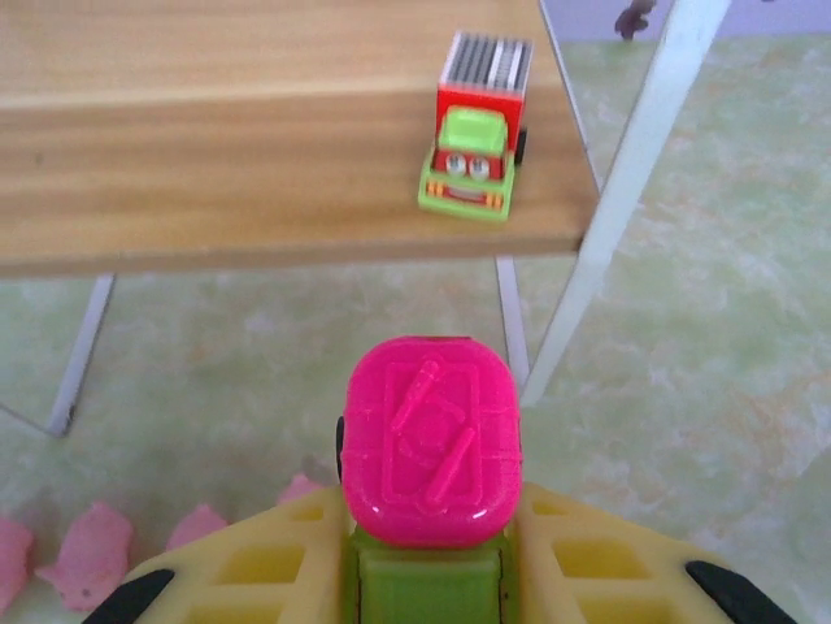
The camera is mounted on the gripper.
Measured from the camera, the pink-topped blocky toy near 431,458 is 0.067 metres away.
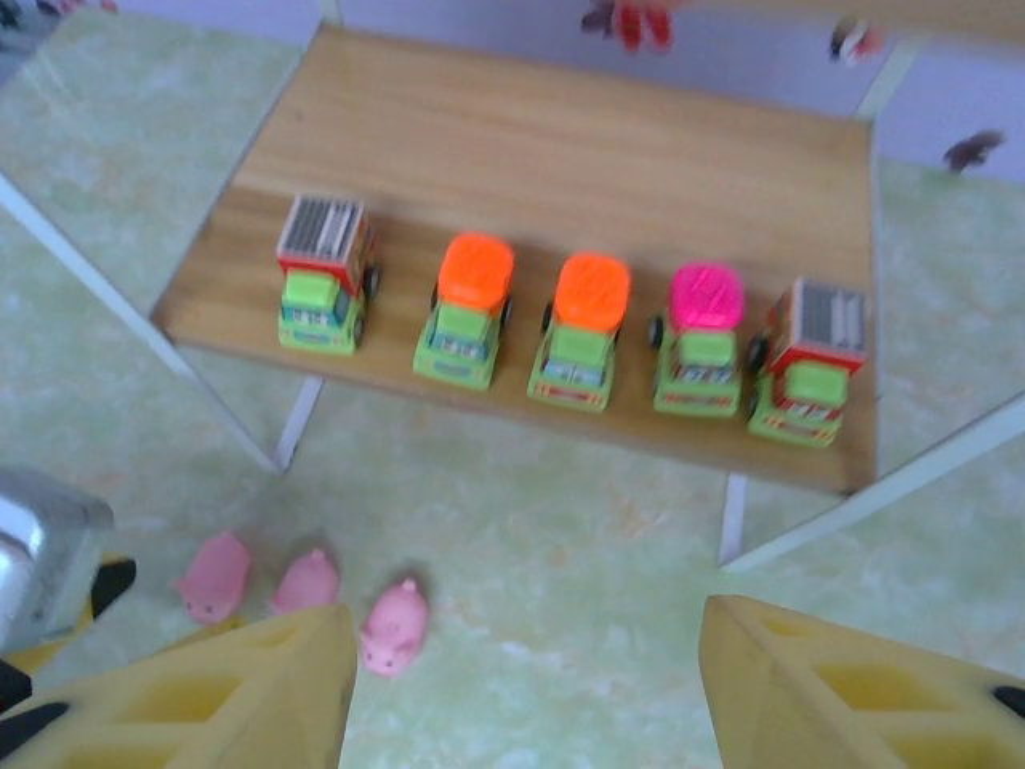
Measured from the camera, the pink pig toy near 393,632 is 0.328 metres away.
